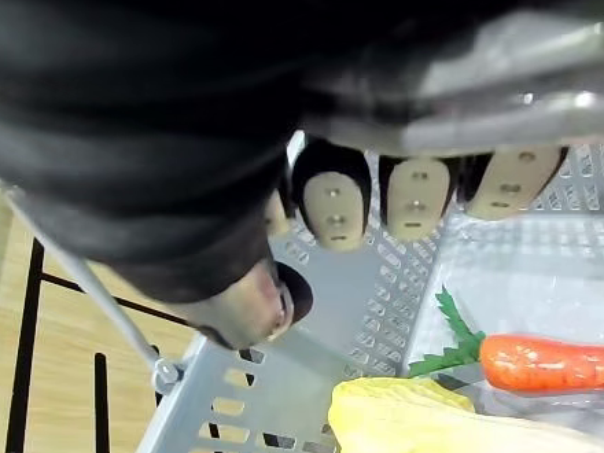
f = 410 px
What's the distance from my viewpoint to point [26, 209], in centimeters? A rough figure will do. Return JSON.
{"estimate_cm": 7}
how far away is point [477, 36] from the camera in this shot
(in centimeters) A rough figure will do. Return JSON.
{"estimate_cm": 6}
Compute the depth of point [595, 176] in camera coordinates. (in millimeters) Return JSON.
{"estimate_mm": 270}
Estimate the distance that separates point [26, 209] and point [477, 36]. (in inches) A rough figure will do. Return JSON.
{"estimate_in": 3}
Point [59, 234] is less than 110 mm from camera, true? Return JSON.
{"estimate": true}
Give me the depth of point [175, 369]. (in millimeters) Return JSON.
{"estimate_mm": 191}
